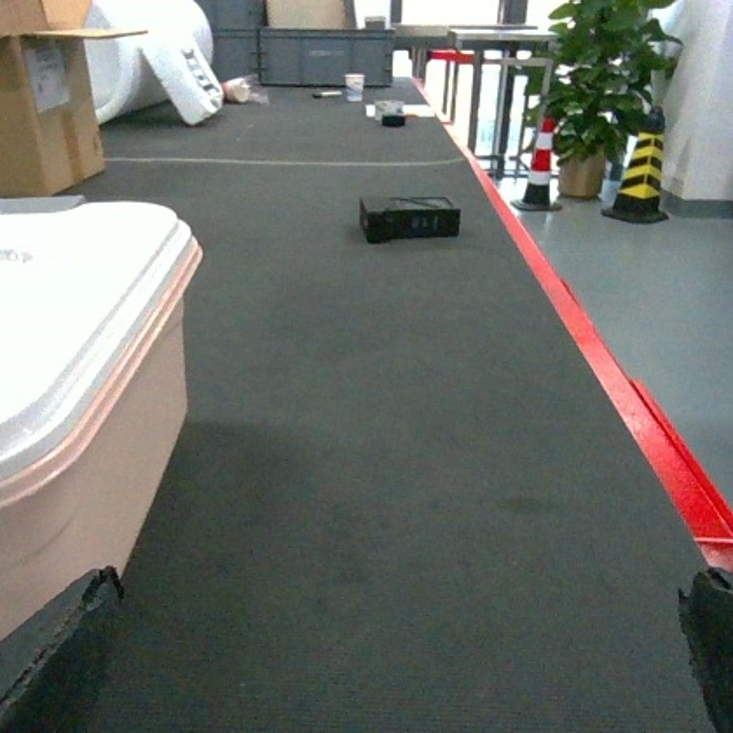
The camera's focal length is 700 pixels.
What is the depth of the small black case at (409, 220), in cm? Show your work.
Real size ≈ 14.8 cm
Edge pixels: (360, 220), (459, 220)
Size in the image = 459 − 360 = 99 px
Depth = focal length × real size / size in the image = 700 × 14.8 / 99 = 104.6 cm
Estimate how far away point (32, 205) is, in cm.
49.3
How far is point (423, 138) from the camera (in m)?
1.766
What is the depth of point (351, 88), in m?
2.578
